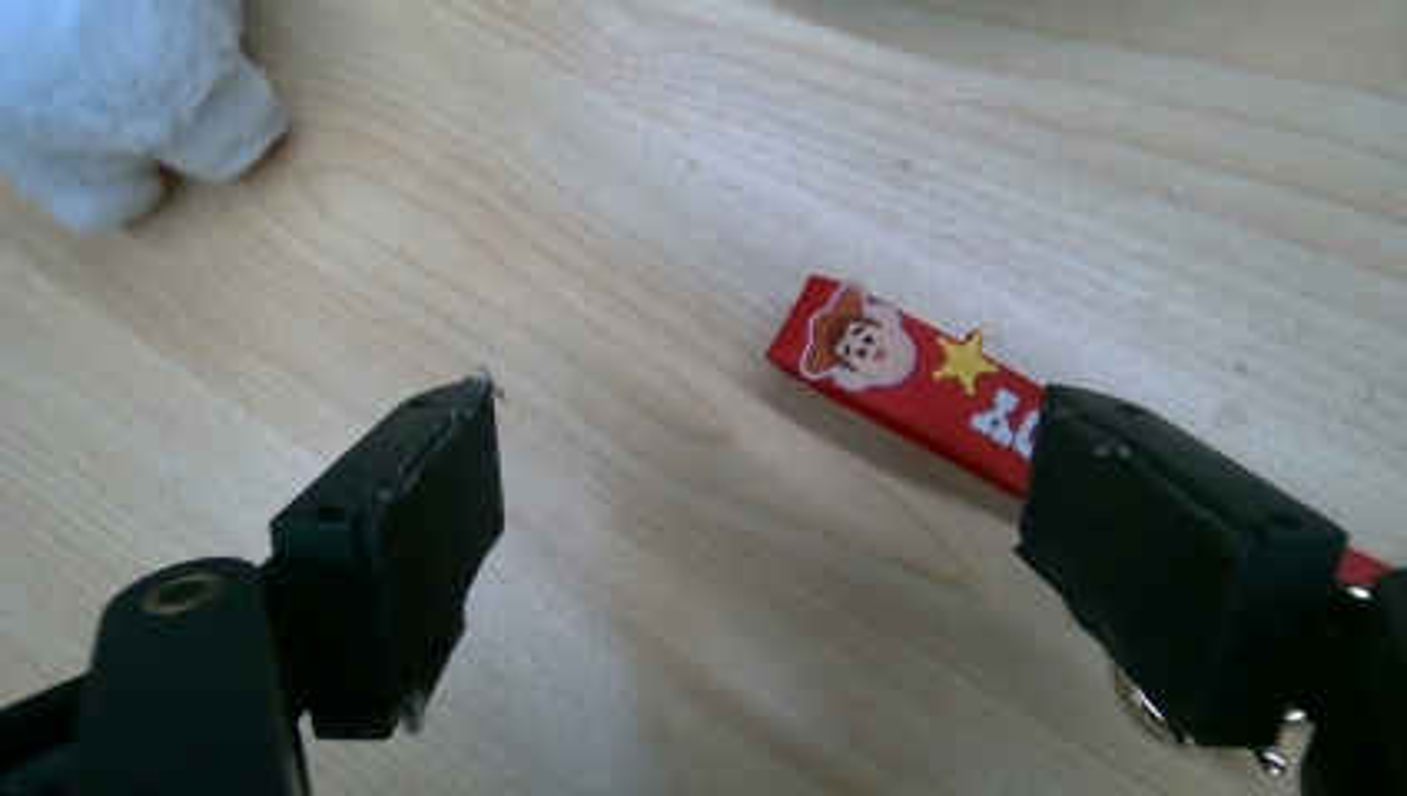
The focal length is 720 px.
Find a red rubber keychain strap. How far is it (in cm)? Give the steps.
Position in the image: (907, 373)
Edges: (893, 428), (945, 331)
Size in pixels = √((945 − 893)² + (428 − 331)²) = 110 px
True size ≈ 1.7 cm
Depth = focal length × true size / size in pixels = 720 × 1.7 / 110 = 11.1 cm
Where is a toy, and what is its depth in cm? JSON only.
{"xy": [134, 91], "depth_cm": 11.8}
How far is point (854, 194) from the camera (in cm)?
13.6
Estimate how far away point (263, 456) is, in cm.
14.0
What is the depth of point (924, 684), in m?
0.120
